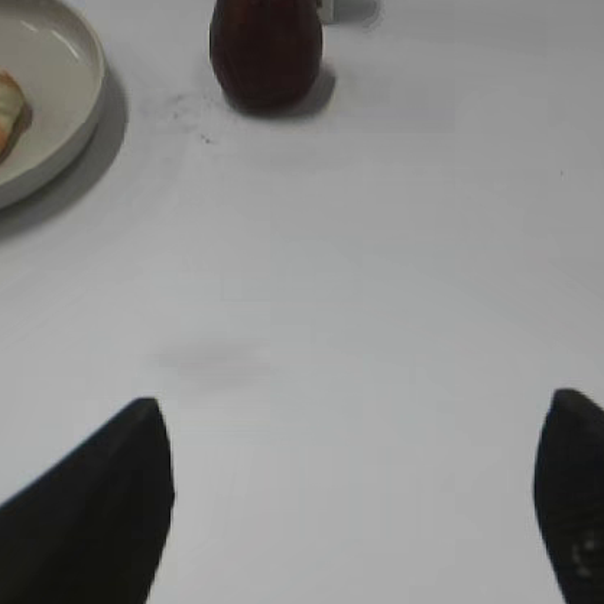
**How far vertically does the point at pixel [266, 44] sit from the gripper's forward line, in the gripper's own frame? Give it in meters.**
up by 0.037 m

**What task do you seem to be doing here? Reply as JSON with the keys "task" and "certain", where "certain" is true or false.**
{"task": "possibly reaching for an object on the surface, with nothing held yet", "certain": false}

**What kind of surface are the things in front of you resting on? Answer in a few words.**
A plain whitish-grey surface

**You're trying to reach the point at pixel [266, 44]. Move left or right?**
left

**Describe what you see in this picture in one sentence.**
A dark reddish-brown rounded object stands near the top of a pale surface, with part of a light-coloured dish holding something orange and cream at the upper left, and two dark gripper fingers at the bottom corners.

